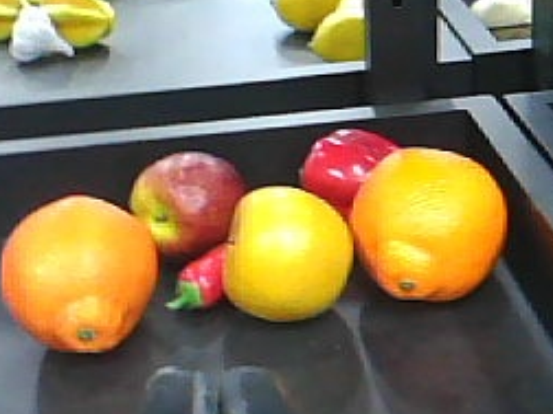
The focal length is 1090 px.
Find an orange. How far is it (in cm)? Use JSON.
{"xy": [77, 268], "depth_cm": 61.0}
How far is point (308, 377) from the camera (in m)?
0.607
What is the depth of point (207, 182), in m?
0.709
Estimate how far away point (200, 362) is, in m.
0.632
